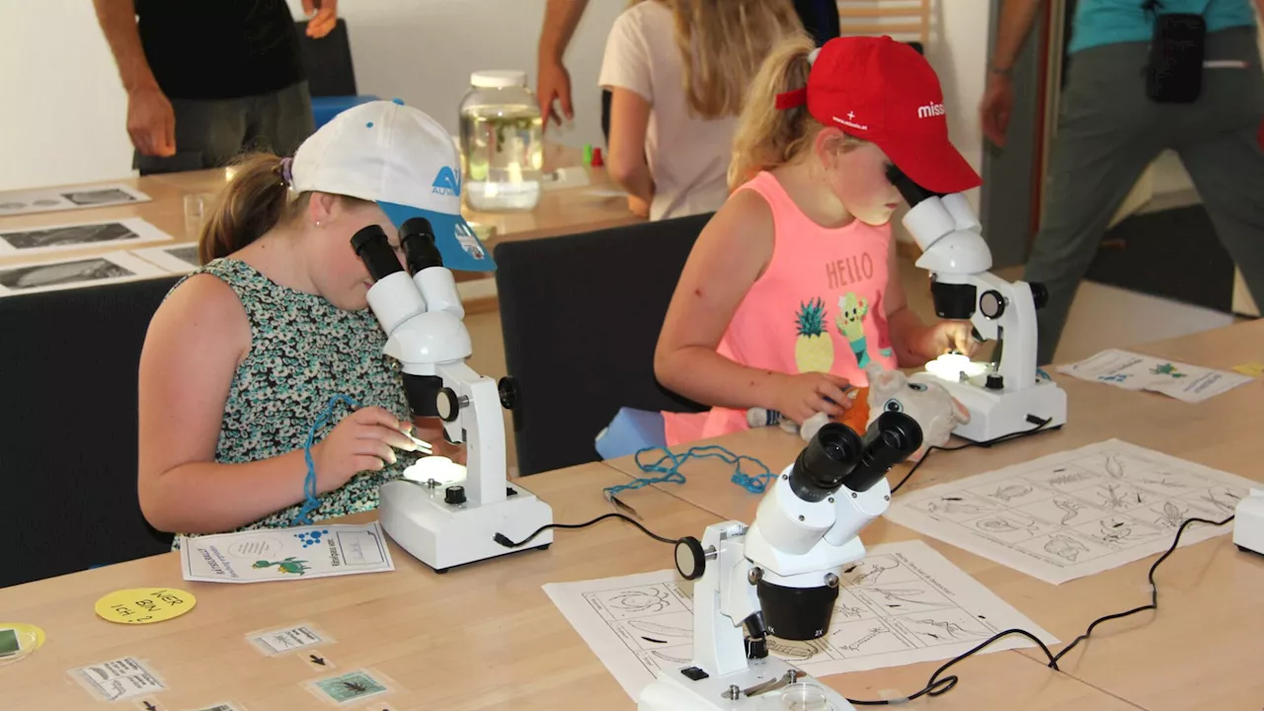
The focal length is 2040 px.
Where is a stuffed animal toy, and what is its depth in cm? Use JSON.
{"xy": [880, 401], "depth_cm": 226.4}
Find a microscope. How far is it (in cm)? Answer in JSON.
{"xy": [450, 395], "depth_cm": 198.8}
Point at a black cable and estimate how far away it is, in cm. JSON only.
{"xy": [1052, 665], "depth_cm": 182.3}
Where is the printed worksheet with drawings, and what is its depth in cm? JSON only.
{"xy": [856, 635], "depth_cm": 187.9}
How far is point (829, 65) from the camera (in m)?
2.472
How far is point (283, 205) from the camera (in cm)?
229.2
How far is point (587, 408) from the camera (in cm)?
264.6
